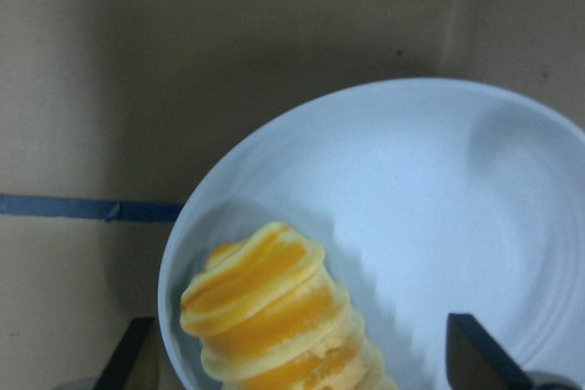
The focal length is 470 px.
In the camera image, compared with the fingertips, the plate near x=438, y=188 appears higher.
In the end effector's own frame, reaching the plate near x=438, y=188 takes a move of 0.06 m to the right, 0.04 m up and 0.05 m forward.
